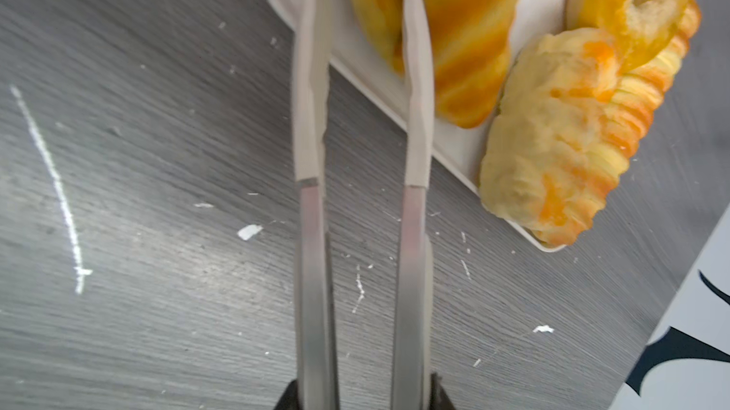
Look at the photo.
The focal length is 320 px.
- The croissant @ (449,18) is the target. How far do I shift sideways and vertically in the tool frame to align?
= Right by 3.6cm / up by 9.4cm.
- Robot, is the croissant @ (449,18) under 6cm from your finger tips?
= No.
